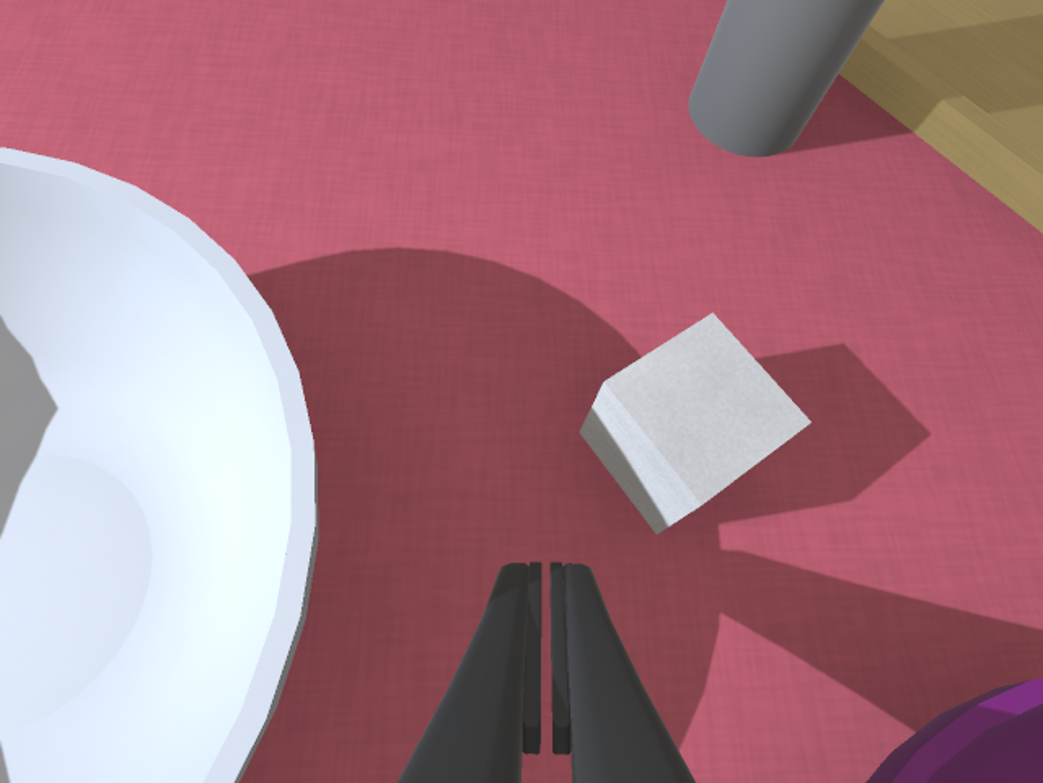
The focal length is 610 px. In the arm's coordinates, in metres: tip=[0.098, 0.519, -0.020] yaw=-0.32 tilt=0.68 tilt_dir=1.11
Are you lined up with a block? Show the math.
Block: at (688, 421)
Going straight down, the gripper lands at: (534, 585)
Offset right in the image ≈ 0.024 m
Offset up in the image ≈ 0.025 m
Image right, in the arm's axes = (cos(yaw), sin(yaw)) = (cos(-0.32), sin(-0.32)) = (0.949, -0.315)
Image up, in the arm's axes = (-sin(yaw), cos(yaw)) = (0.315, 0.949)
Move = offset right * image right + offset up * image up = 0.024 * (0.949, -0.315) + 0.025 * (0.315, 0.949) = (0.031, 0.016) m
New position = tip + move = (0.098, 0.519) + (0.031, 0.016) = (0.129, 0.535) m
Distance to move = sqrt(0.031^2 + 0.016^2) = 0.035 m
Lined up (within 0.02 m)? 0.035 >= 0.02, so no
